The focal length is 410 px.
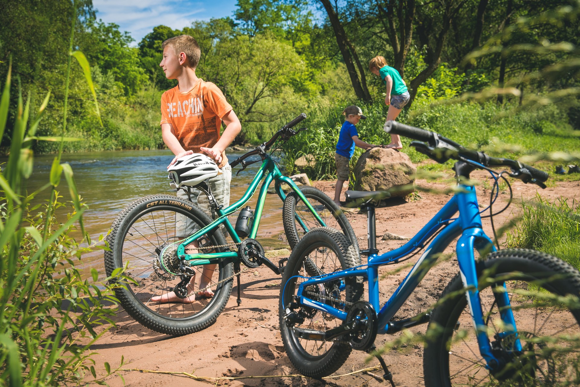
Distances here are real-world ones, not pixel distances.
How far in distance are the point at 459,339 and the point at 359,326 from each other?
952mm

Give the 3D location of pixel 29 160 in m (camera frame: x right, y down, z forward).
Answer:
(-0.71, -0.09, 1.12)

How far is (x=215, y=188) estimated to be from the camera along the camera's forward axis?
3.66 m

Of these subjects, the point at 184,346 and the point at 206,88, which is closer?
the point at 184,346

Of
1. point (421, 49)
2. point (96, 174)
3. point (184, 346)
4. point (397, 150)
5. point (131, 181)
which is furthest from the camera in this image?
point (421, 49)

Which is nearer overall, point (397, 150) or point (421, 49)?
point (397, 150)

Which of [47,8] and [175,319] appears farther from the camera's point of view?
[47,8]

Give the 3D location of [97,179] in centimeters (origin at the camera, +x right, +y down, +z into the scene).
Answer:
(-666, -49, 1414)

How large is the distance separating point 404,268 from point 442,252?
0.54m

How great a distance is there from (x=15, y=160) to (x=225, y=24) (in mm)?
30260

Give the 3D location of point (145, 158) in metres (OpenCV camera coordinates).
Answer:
(-8.13, -1.94, 22.94)

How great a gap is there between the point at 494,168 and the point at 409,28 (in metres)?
13.1

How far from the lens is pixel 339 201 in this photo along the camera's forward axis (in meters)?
7.91

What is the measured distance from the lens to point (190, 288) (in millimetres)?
3564

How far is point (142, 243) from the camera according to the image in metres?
5.35

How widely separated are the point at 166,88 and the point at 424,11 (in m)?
38.5

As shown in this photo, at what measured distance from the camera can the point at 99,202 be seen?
368 inches

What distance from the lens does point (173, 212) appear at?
341 centimetres

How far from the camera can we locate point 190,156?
3121 mm

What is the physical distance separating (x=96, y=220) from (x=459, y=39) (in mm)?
27687

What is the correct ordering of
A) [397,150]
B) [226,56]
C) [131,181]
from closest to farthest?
1. [397,150]
2. [131,181]
3. [226,56]

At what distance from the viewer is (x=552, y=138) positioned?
18.1 meters

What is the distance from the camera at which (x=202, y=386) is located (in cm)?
222
